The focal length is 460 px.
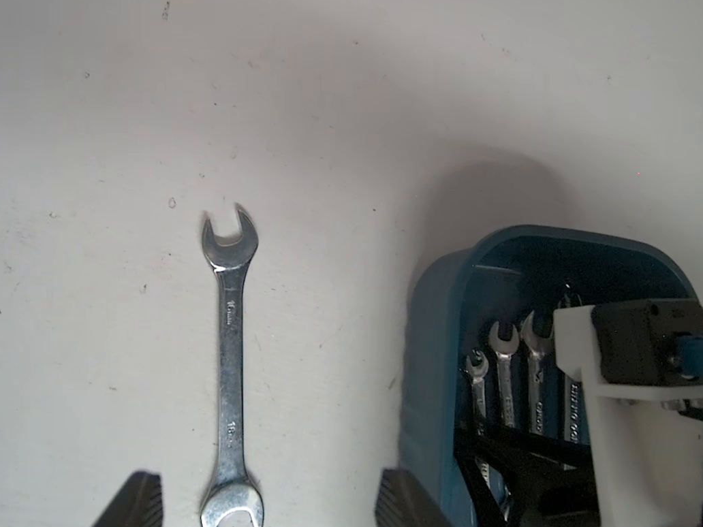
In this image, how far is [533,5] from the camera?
14.19 inches

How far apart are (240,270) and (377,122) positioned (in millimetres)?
129

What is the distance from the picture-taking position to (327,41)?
29.4 cm

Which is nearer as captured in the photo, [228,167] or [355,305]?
[228,167]

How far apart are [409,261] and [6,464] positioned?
25.1cm

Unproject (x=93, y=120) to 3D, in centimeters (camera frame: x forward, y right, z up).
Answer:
(23.6, -14.7, 7.6)

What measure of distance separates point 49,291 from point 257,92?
0.162 meters

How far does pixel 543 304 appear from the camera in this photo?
343 mm

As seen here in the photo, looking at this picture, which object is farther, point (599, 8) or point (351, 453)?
point (599, 8)

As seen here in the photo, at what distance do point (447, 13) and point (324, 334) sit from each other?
0.229 m

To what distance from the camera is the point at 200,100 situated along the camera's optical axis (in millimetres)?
260

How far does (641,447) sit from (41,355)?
0.908 ft

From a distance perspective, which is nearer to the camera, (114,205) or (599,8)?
(114,205)

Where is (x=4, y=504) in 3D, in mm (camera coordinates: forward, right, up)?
(213, -176, -115)

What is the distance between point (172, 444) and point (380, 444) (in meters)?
0.124

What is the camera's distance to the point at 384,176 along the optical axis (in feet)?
0.999

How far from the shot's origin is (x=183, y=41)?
258mm

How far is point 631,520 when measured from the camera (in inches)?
7.97

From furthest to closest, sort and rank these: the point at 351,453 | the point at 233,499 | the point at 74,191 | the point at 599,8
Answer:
the point at 599,8, the point at 351,453, the point at 233,499, the point at 74,191

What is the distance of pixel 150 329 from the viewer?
0.800 ft

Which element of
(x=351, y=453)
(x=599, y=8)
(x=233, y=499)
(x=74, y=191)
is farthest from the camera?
(x=599, y=8)

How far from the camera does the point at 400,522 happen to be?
3.43 inches

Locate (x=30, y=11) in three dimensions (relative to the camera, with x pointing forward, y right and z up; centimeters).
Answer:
(22.5, -18.2, 13.4)
